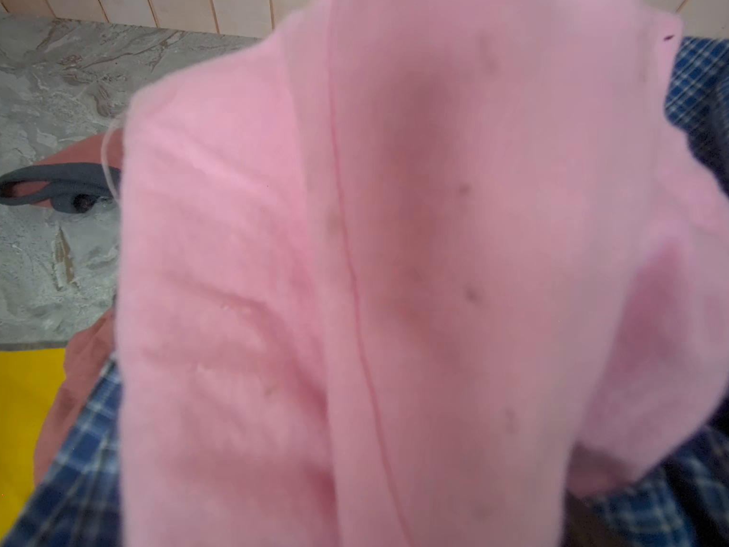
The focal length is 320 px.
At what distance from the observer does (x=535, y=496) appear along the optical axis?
0.07 metres

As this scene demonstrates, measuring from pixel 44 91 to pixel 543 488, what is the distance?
0.45 m

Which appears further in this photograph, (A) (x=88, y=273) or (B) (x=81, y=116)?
(B) (x=81, y=116)

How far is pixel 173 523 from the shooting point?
5.7 cm

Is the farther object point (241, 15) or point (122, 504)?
point (241, 15)

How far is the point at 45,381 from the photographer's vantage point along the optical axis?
0.17 meters

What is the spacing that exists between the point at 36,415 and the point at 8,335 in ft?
0.19

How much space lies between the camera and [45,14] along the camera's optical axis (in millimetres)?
350

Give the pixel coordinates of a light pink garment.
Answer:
(389, 287)

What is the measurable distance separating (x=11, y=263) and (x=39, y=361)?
8.2 cm

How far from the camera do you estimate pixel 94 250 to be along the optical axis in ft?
0.69

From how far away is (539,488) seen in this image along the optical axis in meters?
0.07

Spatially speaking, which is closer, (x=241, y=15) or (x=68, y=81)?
(x=68, y=81)

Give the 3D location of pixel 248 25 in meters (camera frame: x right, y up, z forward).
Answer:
(-0.134, 0.267, 0.353)

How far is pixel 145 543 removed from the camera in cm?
5.6

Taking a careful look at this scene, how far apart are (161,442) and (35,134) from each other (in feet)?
1.13

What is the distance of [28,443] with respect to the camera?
15.2 centimetres

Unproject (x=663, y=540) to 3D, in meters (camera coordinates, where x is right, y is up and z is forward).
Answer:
(0.057, -0.048, 0.069)
